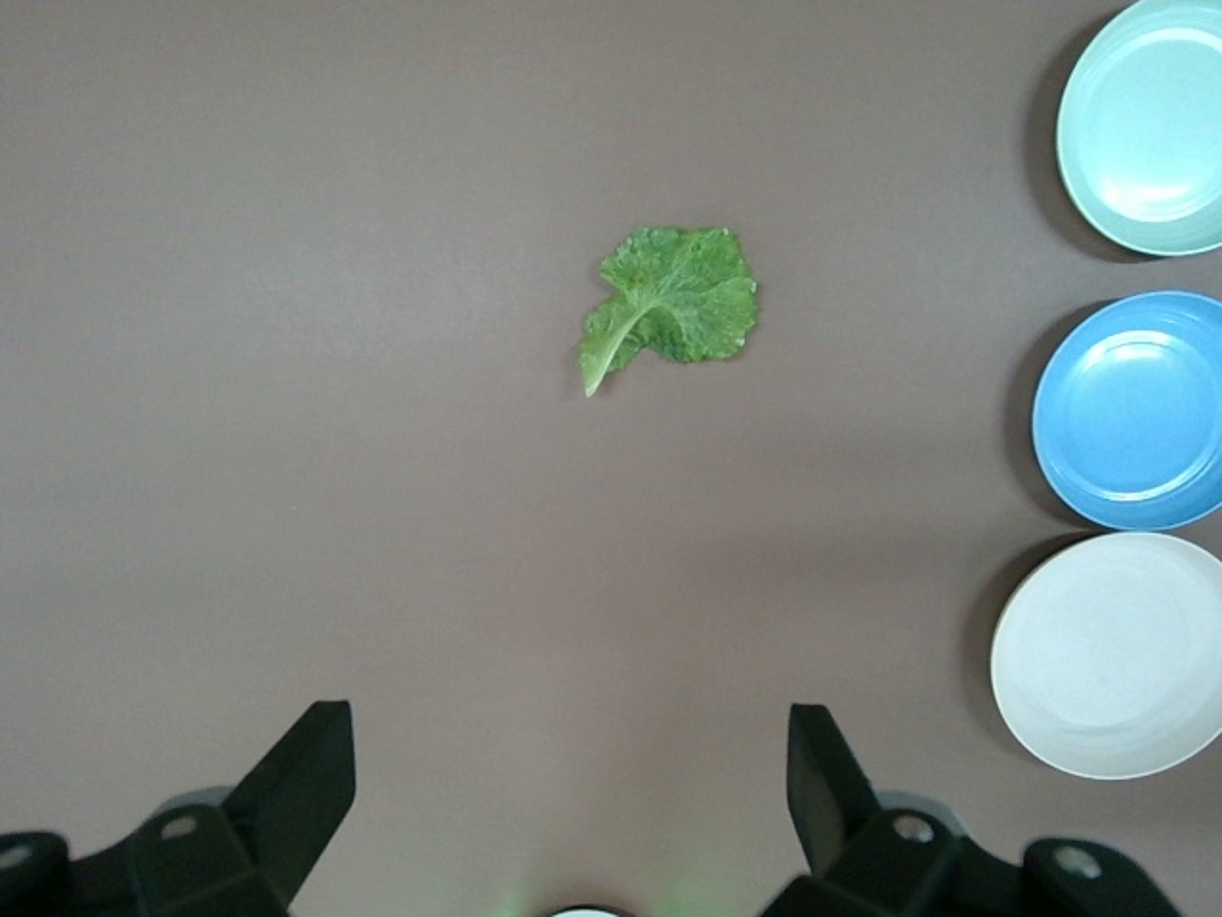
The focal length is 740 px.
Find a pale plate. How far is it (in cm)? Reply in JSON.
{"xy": [1110, 635], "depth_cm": 65.1}
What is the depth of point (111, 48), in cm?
59.7
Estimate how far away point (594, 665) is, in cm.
67.1
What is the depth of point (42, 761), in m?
0.695
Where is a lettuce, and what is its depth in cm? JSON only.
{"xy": [680, 304], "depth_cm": 60.4}
